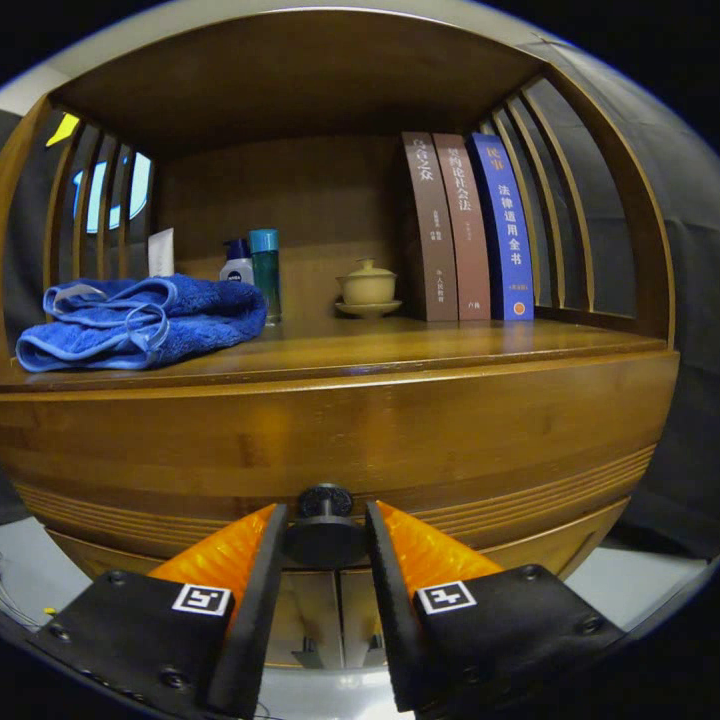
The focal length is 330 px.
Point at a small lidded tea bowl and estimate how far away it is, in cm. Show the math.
Position in the image: (367, 287)
Edges: (341, 289), (395, 289)
Apparent size = 395 - 341 = 54 px
True size ≈ 6.8 cm
Depth = focal length · true size / apparent size = 330 · 6.8 / 54 = 41.6 cm
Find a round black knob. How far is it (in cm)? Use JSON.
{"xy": [324, 534], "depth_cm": 11.5}
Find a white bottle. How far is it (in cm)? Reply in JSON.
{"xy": [237, 265], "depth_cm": 41.3}
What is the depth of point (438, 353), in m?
0.163
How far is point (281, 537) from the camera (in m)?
0.114
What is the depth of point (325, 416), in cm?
13.7
